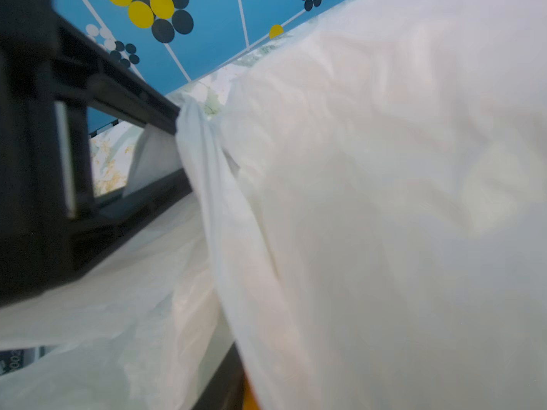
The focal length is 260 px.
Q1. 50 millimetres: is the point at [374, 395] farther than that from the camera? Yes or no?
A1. yes

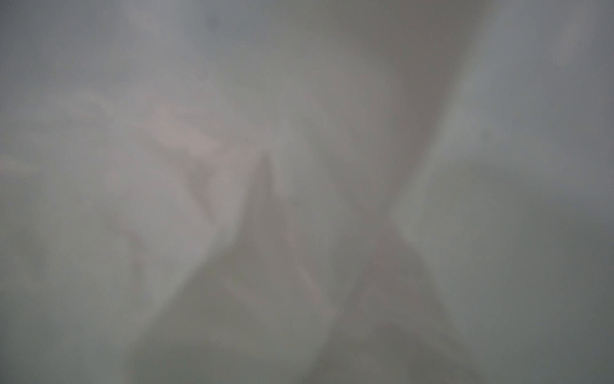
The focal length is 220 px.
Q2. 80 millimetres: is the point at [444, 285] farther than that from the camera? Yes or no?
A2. yes

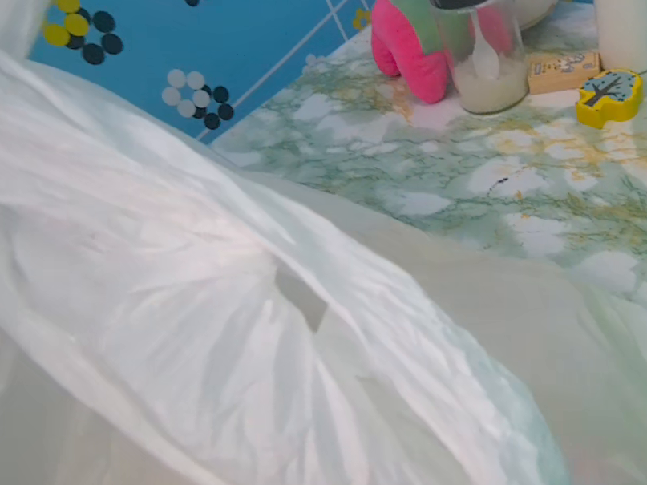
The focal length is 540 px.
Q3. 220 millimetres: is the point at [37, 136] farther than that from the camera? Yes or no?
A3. no

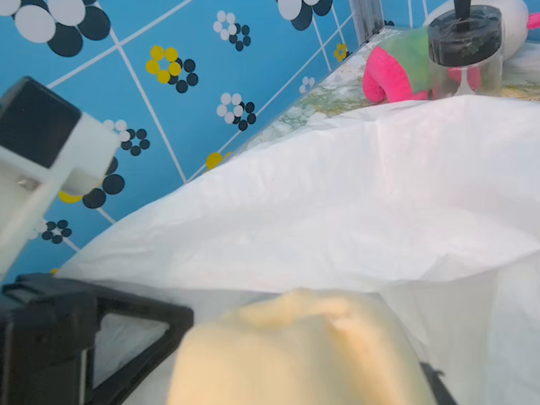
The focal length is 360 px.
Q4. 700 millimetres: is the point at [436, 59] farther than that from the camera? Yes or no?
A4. no

